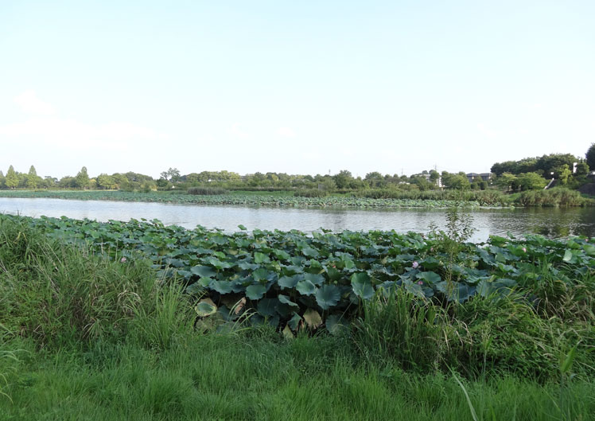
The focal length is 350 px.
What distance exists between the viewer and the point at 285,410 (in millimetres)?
1850

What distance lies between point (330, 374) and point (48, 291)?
2562mm

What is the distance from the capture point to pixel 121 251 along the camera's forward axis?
4.70 m

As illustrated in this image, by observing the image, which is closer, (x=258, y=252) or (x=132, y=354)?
(x=132, y=354)

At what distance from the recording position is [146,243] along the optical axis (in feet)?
17.7

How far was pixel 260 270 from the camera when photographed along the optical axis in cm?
362

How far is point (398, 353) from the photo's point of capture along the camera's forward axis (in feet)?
8.31

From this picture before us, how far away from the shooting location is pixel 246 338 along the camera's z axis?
303 centimetres

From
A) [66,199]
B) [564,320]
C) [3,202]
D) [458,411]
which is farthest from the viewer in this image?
[66,199]

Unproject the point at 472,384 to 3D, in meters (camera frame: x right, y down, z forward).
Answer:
(1.12, 1.12, 2.25)

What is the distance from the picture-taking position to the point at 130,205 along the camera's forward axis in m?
28.7

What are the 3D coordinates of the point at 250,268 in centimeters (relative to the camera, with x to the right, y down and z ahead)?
(-53, 65, 392)

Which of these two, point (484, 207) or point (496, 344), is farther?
point (484, 207)

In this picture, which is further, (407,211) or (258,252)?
(407,211)

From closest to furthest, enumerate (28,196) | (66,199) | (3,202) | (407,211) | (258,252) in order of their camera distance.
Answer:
(258,252) → (407,211) → (3,202) → (66,199) → (28,196)

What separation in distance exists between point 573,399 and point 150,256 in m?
4.43

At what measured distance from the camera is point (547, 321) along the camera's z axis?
9.11 ft

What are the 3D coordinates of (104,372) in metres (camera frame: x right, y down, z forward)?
(-1.25, 1.05, 2.27)

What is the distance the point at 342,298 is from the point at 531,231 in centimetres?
1348

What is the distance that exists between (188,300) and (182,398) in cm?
136

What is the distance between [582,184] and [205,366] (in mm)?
50582

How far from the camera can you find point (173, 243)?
5.53 meters

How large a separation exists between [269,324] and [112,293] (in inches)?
54.7
